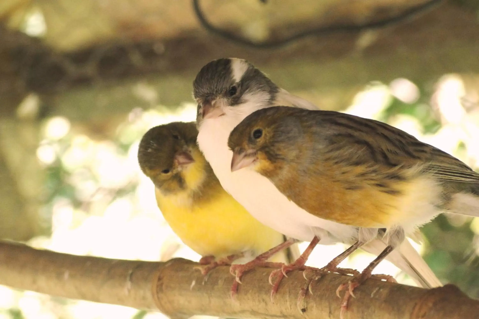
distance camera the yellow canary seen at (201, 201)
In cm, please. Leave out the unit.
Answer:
30.2
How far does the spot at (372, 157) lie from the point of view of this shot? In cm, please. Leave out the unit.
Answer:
24.6
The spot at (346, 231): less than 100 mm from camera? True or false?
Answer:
False.
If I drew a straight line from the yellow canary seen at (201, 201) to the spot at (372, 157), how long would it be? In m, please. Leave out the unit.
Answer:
0.078
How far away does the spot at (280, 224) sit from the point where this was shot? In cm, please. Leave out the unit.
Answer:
27.2
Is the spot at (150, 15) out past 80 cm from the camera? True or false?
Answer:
False.
